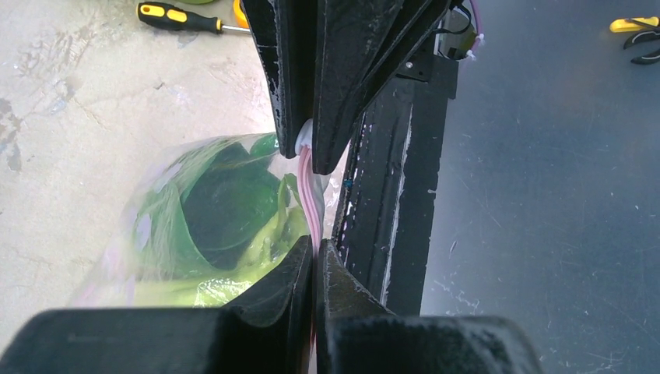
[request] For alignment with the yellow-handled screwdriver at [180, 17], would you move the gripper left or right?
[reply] Looks like left.
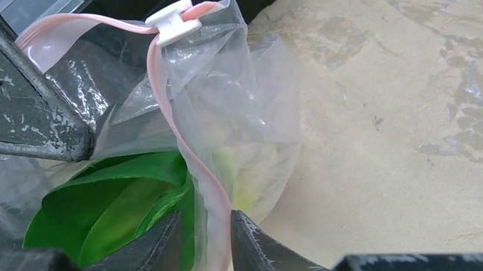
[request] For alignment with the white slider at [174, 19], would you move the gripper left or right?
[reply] Looks like left.
